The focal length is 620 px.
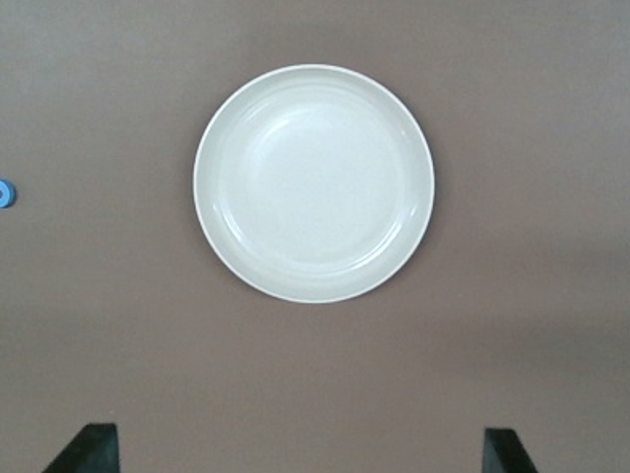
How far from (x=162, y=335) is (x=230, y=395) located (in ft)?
0.269

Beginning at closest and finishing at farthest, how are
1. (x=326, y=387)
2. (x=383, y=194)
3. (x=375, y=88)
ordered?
(x=375, y=88) → (x=383, y=194) → (x=326, y=387)

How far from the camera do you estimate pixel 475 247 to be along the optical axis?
53.7cm

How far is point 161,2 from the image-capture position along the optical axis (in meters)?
0.513

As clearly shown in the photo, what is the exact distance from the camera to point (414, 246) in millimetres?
516

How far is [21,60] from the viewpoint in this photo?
1.735ft

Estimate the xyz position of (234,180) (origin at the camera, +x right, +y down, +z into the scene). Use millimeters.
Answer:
(-68, -48, 532)

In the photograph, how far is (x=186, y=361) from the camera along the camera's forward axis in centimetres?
57.4

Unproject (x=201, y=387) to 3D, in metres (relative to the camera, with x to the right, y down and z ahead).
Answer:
(-0.103, 0.137, 0.578)

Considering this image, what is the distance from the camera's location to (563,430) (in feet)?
1.848

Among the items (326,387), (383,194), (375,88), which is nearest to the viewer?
(375,88)

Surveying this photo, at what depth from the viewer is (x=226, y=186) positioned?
53.1 centimetres

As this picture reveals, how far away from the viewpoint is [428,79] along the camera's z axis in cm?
51.3

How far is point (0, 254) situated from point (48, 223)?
5.3cm

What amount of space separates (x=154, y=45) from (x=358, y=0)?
0.174m

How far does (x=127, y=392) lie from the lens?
22.97 inches

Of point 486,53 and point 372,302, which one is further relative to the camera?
point 372,302

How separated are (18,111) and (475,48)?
1.283 feet

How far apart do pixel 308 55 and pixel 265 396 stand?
1.007ft

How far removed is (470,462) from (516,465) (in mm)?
488

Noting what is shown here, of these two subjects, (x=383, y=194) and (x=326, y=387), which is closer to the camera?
(x=383, y=194)

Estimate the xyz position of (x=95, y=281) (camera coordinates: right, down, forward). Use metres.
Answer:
(-0.195, 0.039, 0.564)

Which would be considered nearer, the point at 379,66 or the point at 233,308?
the point at 379,66
